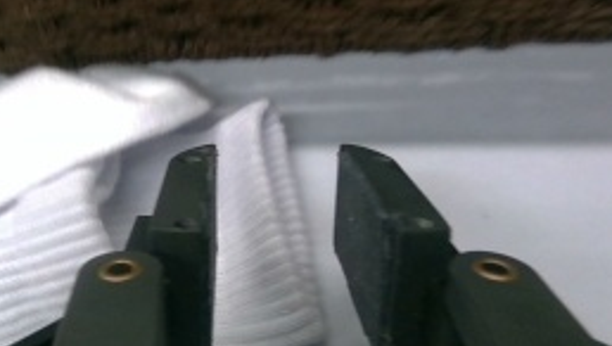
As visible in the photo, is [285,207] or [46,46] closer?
[285,207]

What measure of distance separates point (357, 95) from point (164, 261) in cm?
10.3

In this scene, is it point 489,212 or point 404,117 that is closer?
point 489,212

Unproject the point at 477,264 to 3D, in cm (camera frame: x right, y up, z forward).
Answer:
(2.3, -1.2, 7.5)

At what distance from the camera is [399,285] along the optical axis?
0.077 metres

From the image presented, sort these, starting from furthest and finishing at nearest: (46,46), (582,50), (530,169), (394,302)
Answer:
1. (46,46)
2. (582,50)
3. (530,169)
4. (394,302)

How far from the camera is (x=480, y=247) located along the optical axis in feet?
0.417

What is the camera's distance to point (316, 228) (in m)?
0.122

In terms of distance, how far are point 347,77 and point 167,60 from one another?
6.6 centimetres

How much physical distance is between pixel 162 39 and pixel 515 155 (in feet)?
0.384

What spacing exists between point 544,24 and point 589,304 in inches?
3.21

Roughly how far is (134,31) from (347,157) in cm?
11.1

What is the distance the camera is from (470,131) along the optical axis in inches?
5.83

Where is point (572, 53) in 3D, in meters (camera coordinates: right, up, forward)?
(0.076, 0.035, 0.159)

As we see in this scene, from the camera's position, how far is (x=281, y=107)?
6.45 inches

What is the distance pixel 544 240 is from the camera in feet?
0.415

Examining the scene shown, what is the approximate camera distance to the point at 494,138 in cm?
14.6

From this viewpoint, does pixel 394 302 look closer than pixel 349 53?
Yes

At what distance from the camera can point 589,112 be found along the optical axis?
14.6cm

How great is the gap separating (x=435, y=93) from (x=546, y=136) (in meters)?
0.032

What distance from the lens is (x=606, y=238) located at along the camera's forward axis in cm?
12.5

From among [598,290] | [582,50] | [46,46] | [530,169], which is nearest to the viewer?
[598,290]

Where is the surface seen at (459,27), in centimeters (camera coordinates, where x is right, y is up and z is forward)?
(4.5, 4.4, 15.9)
